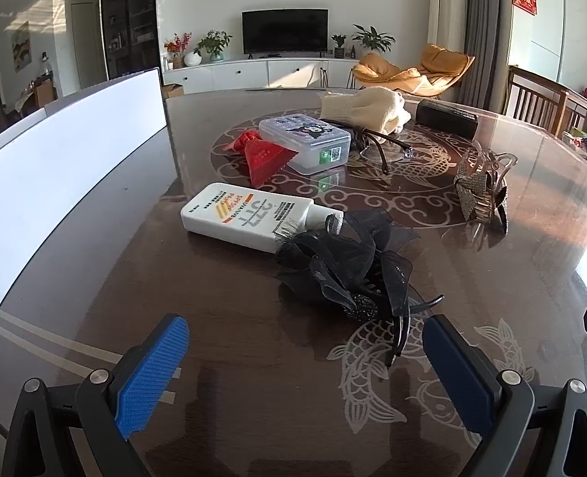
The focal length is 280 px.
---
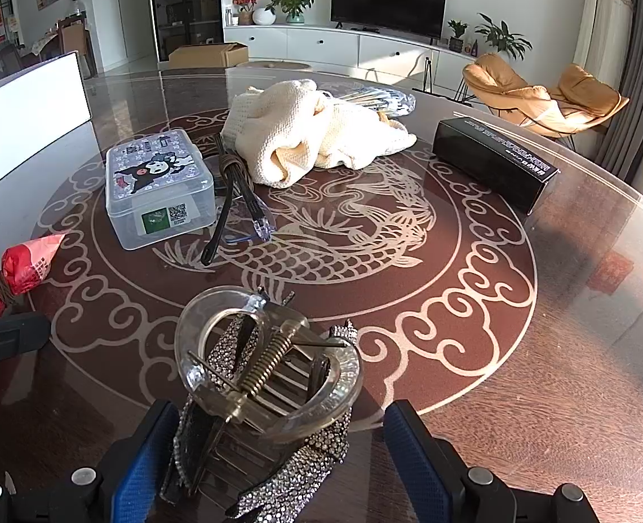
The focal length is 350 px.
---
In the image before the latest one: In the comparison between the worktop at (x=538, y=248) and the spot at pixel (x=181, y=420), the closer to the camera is the spot at pixel (x=181, y=420).
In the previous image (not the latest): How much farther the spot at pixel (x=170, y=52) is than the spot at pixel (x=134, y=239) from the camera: 2334 mm.
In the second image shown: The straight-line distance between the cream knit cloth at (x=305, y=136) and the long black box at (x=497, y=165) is 167 mm.
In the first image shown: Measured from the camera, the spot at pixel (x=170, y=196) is 245 mm away.
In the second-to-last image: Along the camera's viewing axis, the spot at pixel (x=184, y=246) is 192 mm out.
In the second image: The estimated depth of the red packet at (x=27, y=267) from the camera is 141 mm.
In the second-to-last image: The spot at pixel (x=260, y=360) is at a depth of 129 mm.
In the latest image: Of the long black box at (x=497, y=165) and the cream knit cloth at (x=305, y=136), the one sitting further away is the long black box.
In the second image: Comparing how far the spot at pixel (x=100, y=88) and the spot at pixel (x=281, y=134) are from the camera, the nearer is the spot at pixel (x=281, y=134).
